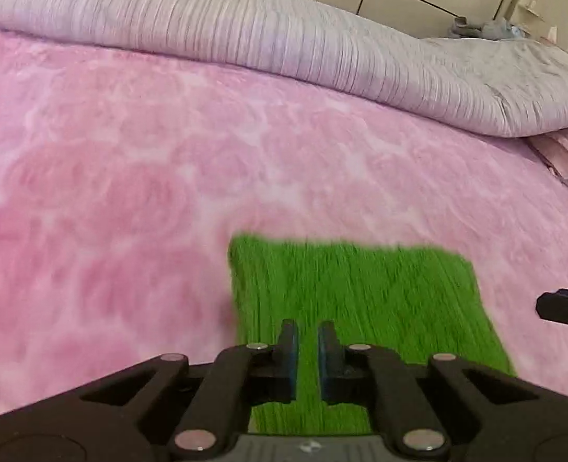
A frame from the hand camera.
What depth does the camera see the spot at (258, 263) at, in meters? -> Estimated at 0.262 meters.
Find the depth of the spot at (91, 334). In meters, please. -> It's roughly 0.238 meters from the lens.
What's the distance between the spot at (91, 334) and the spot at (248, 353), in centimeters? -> Close to 18.7 centimeters.
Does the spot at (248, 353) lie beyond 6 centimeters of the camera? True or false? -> True
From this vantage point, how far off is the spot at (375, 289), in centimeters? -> About 25.9 centimeters from the camera.
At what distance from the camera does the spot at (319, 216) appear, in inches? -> Roughly 17.0 inches from the viewpoint.
